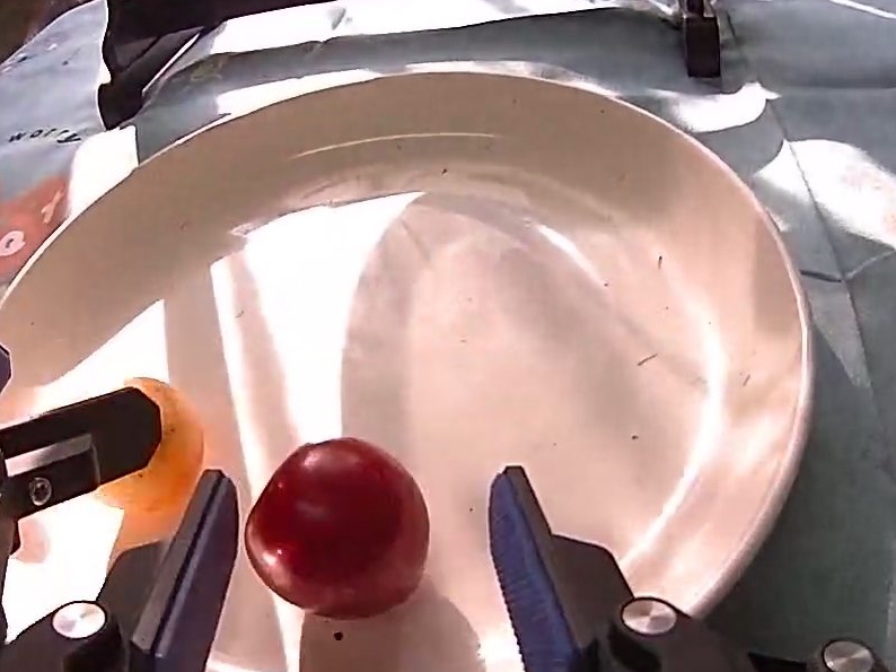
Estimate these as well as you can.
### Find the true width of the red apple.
38 mm

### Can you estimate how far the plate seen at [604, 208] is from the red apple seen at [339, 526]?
153 mm

